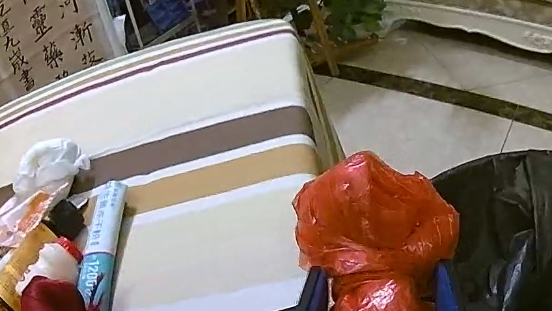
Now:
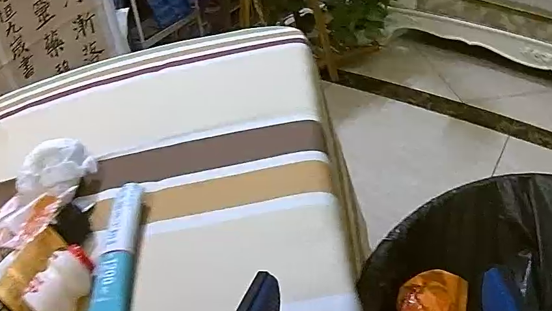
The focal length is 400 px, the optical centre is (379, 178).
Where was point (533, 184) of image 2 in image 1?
[529, 161]
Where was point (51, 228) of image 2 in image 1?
[44, 224]
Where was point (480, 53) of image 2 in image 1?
[479, 40]
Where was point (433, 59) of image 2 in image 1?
[433, 48]
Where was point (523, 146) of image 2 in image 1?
[527, 130]
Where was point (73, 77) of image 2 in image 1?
[69, 83]
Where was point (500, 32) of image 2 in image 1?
[498, 18]
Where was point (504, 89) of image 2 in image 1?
[505, 75]
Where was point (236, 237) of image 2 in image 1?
[222, 222]
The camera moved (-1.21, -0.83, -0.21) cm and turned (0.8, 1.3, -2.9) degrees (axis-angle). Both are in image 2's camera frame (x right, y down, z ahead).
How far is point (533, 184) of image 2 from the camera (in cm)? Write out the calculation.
In image 1: (529, 161)
Lens distortion: too large to triangulate
Depth by eye ≈ 29.7 cm
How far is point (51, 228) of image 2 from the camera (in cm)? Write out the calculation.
In image 1: (44, 224)
Lens distortion: too large to triangulate
Depth by eye ≈ 14.7 cm
